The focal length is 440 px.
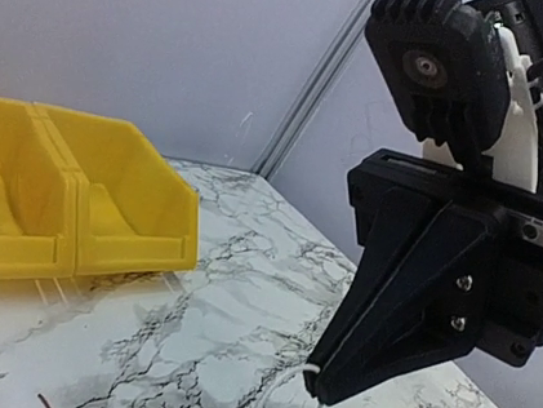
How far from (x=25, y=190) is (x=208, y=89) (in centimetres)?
38.4

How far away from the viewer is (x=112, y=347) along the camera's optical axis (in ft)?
0.927

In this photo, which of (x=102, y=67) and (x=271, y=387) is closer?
(x=271, y=387)

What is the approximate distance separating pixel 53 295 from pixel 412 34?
0.291 meters

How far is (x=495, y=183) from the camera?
153mm

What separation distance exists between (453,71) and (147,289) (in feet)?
1.028

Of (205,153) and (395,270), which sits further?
(205,153)

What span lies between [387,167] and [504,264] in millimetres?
62

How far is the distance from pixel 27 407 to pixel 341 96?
2.348 ft

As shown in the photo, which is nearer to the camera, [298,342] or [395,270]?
[395,270]

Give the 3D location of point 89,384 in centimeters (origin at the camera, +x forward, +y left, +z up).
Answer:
(24.4, 11.6, -11.3)

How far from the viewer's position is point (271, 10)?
0.635 metres

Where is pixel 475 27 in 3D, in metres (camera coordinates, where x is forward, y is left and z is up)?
(0.100, -0.053, 0.047)

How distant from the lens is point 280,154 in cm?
84.3

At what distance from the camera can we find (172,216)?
0.390 metres

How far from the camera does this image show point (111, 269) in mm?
310

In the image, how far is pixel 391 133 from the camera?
725 mm

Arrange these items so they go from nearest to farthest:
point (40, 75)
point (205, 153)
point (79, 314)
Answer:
point (79, 314) < point (40, 75) < point (205, 153)

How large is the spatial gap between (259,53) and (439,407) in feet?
1.876

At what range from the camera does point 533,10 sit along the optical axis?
180mm

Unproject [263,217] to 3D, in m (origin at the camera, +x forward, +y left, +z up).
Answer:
(0.645, 0.011, -0.020)

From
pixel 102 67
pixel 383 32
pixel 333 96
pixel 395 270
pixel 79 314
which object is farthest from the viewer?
pixel 333 96

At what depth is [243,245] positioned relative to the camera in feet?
1.730
